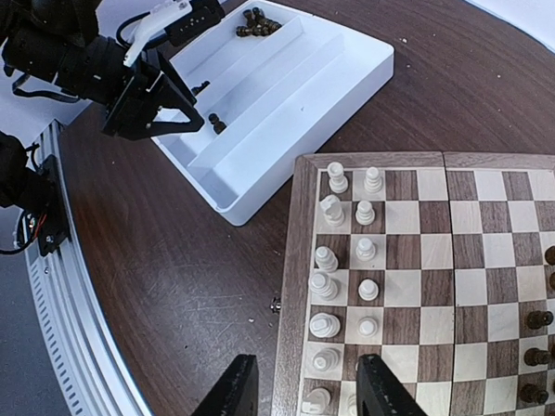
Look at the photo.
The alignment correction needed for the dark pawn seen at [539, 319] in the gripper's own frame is 184 mm right and 71 mm down.
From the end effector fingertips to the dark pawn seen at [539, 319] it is 209 mm.
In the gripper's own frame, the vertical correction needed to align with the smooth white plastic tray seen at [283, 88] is 66 mm up.
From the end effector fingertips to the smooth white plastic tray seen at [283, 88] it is 328 mm.
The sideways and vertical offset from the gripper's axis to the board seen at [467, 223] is 141 mm right and 29 mm down.
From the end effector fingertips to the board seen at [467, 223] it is 212 mm.
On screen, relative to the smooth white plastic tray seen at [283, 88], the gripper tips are lower.
